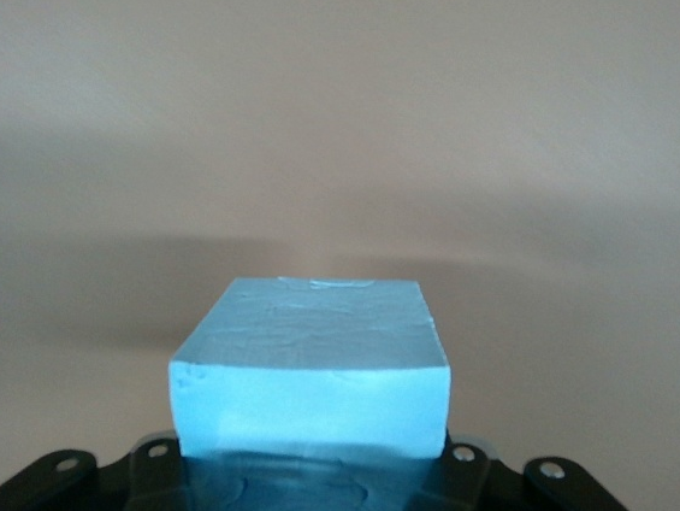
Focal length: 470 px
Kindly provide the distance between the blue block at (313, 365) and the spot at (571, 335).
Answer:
A string stretched from the blue block at (313, 365) to the spot at (571, 335) would measure 21.0 centimetres.
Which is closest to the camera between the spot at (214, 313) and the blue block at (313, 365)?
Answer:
Of the spot at (214, 313) and the blue block at (313, 365), nearest the camera position is the blue block at (313, 365).
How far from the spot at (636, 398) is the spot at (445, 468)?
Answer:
In the real scene, the spot at (445, 468) and the spot at (636, 398) are separated by 22.9 centimetres, point to point.
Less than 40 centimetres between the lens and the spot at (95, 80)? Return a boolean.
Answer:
true
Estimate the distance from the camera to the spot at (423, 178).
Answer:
The spot at (423, 178) appears at a camera distance of 24.5 centimetres.
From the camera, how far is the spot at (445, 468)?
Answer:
The distance between the camera and the spot at (445, 468) comes out to 10.9 centimetres.
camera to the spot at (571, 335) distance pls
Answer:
The picture puts the spot at (571, 335) at a depth of 26.6 centimetres.
